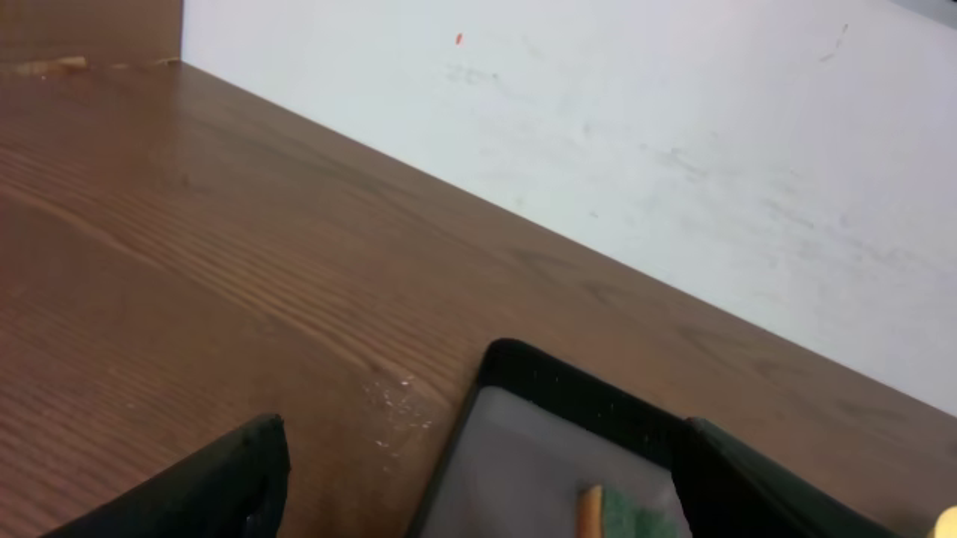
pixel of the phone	not in frame
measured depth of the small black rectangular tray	35 centimeters
